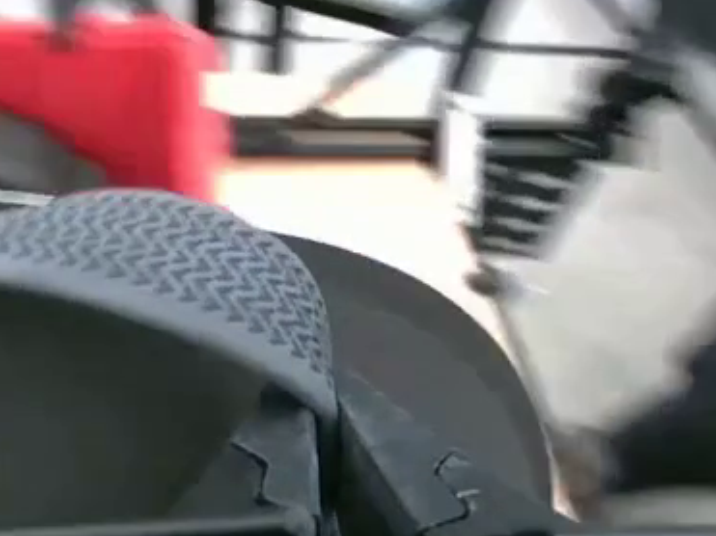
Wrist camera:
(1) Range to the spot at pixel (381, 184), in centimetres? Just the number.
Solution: 80.3
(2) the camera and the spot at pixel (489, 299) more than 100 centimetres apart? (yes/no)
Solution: No
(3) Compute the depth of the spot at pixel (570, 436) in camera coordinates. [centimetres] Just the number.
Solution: 56.4
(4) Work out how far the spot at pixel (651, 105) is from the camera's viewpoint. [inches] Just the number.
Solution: 33.1
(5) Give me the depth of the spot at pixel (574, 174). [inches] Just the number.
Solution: 35.9
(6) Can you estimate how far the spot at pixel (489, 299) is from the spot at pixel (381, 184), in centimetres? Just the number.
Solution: 20.6
